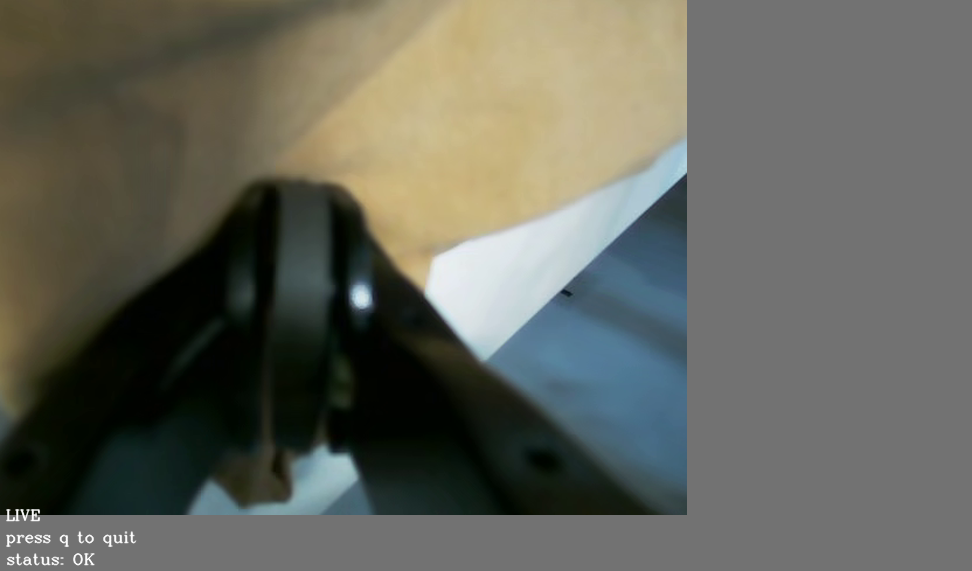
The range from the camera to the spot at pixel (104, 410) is 69 mm.
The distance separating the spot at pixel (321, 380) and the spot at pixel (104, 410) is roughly 34 mm.
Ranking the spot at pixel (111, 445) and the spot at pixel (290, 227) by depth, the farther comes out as the spot at pixel (290, 227).
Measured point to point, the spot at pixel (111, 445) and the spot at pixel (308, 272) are 36 mm apart.
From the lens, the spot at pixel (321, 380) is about 94 mm away.
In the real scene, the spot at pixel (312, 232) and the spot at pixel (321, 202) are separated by 7 mm, point to point.
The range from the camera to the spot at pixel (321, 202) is 98 mm.
